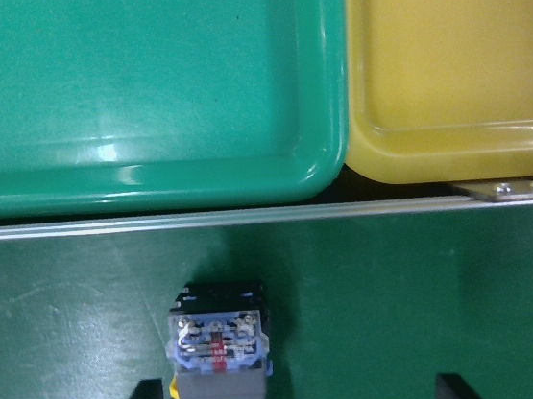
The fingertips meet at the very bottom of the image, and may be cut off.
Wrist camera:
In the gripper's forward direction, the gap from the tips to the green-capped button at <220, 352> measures 1.2 inches.
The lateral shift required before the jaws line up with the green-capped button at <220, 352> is 1.2 inches to the left.
